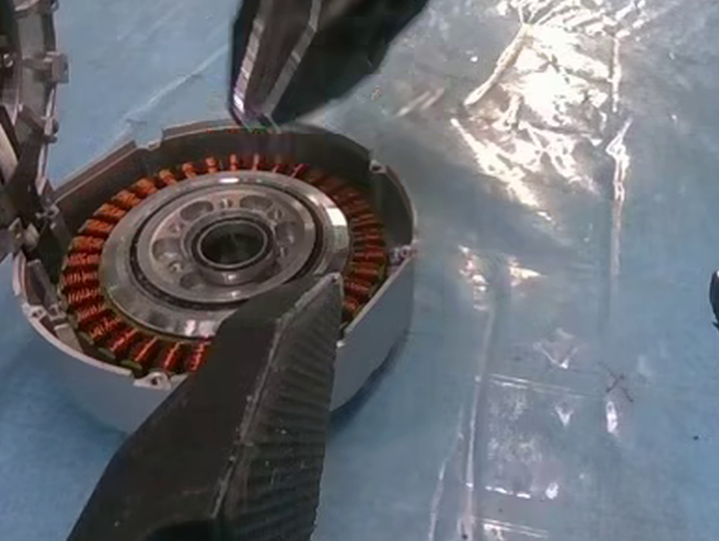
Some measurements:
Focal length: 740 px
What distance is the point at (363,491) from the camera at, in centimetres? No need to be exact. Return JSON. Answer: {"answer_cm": 16}
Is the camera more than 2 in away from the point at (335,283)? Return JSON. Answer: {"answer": true}
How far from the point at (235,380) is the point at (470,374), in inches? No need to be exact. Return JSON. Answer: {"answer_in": 5}
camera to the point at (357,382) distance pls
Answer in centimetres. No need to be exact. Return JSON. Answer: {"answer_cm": 17}
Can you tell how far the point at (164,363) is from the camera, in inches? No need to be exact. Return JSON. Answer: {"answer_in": 6}
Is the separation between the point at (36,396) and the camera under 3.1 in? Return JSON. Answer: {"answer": false}
